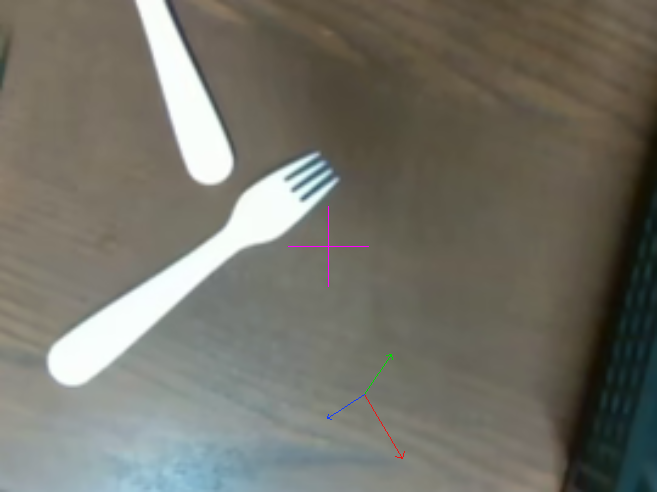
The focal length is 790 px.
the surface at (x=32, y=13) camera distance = 385 millimetres
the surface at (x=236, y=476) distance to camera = 370 millimetres
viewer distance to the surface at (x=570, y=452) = 379 millimetres
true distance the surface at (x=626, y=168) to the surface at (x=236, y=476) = 244 millimetres
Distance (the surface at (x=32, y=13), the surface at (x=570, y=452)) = 337 millimetres
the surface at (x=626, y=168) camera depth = 393 millimetres
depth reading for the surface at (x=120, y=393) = 371 millimetres
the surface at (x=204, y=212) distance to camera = 380 millimetres
